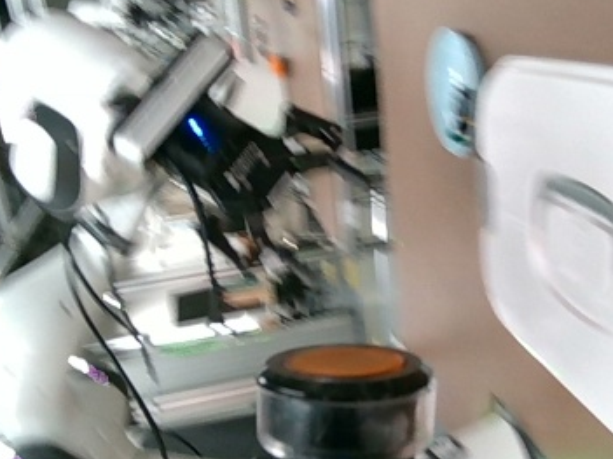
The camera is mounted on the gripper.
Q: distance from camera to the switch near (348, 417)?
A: around 126 millimetres
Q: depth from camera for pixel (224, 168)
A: around 484 millimetres
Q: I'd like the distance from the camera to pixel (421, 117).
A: around 1218 millimetres
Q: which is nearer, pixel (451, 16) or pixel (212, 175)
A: pixel (212, 175)
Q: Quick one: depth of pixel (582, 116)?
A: around 411 millimetres
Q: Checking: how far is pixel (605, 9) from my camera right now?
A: around 617 millimetres
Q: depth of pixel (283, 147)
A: around 487 millimetres
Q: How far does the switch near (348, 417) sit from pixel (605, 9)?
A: around 614 millimetres
